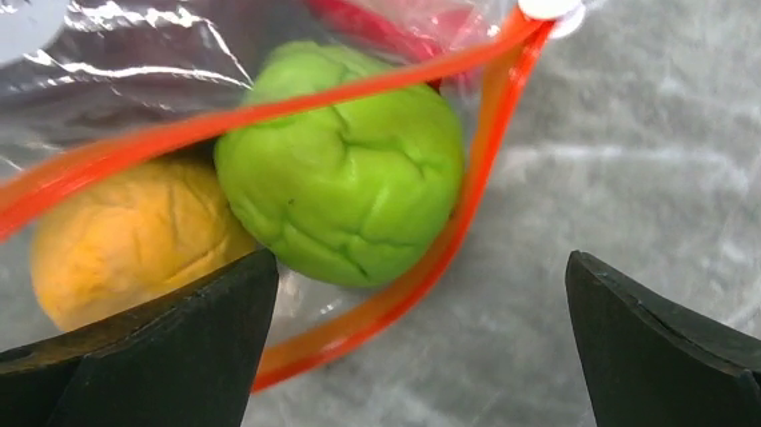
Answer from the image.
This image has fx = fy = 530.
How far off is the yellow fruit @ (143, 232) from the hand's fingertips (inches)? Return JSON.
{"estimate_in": 3.0}
